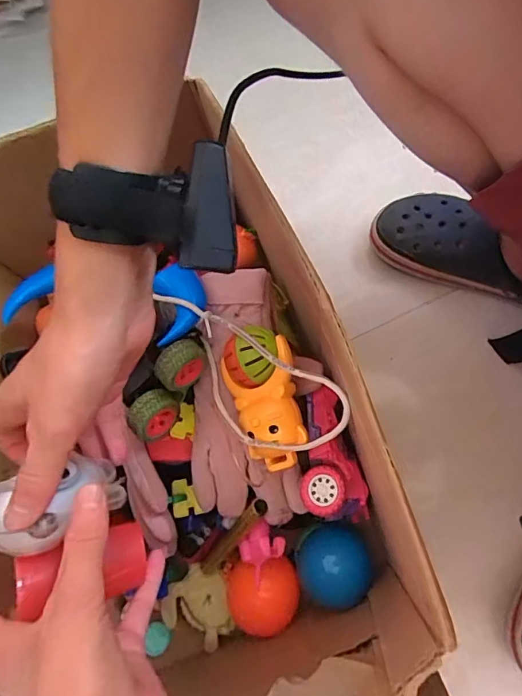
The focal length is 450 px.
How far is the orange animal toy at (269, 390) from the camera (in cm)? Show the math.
Opposite edges: (243, 327), (290, 469)
Real size ≈ 11.6 cm
Size in the image = √((290 - 243)² + (469 - 327)²) = 150 px
Depth = focal length × real size / size in the image = 450 × 11.6 / 150 = 34.8 cm
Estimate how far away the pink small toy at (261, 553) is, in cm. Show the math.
Opposite edges: (239, 558), (270, 528)
Real size ≈ 3.7 cm
Size in the image = √((270 - 239)² + (558 - 528)²) = 43 px
Depth = focal length × real size / size in the image = 450 × 3.7 / 43 = 38.7 cm
